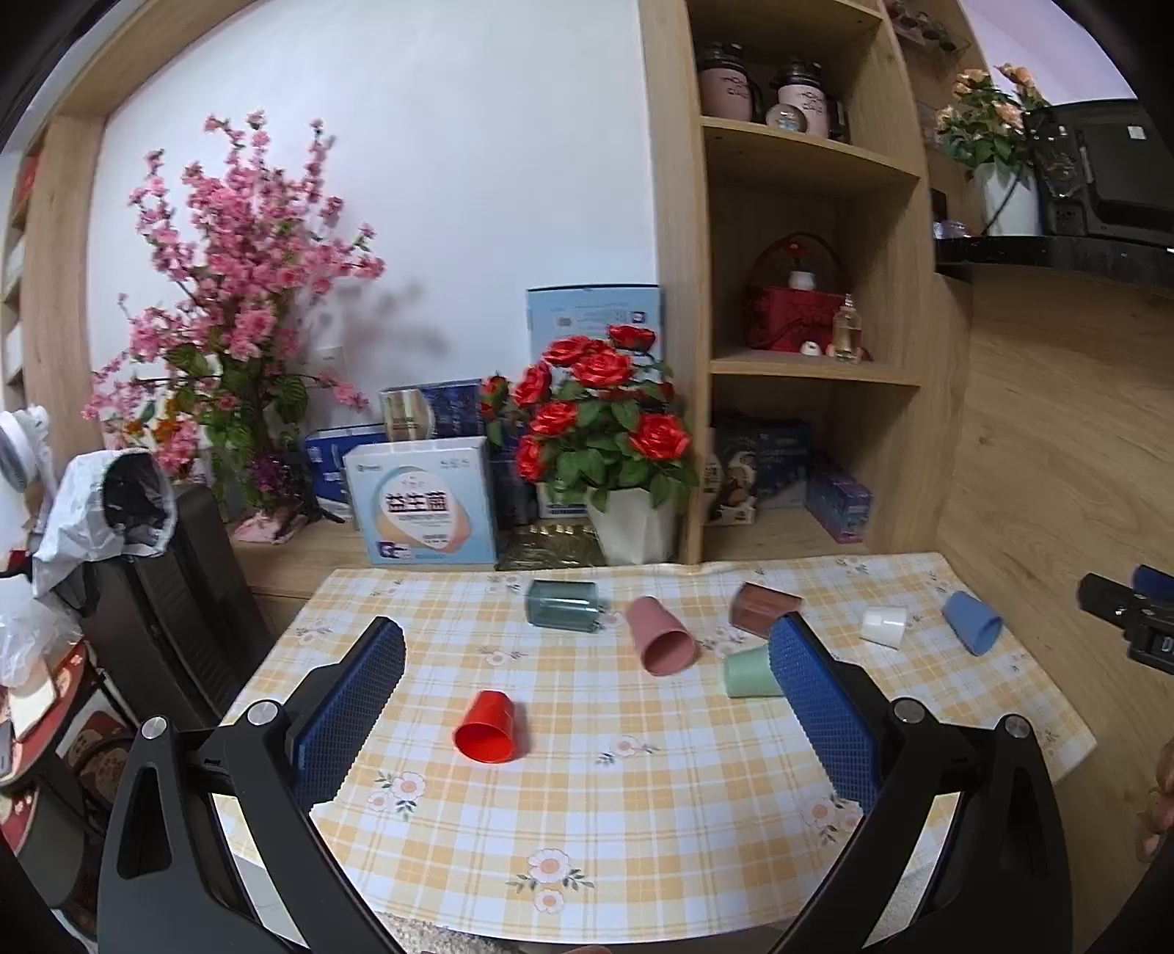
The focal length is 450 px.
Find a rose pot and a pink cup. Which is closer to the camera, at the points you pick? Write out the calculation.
Rose pot: at (633, 531), depth ≈ 73.6 cm
Pink cup: at (666, 647), depth ≈ 57.2 cm
Depths: 57.2 < 73.6
Closer to the camera: pink cup
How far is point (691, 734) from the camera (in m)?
0.444
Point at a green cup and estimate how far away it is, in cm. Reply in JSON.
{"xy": [748, 671], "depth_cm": 46.8}
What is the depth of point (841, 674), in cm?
8.1
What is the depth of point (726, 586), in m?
0.698
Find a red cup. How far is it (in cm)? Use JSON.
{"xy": [483, 737], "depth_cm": 42.7}
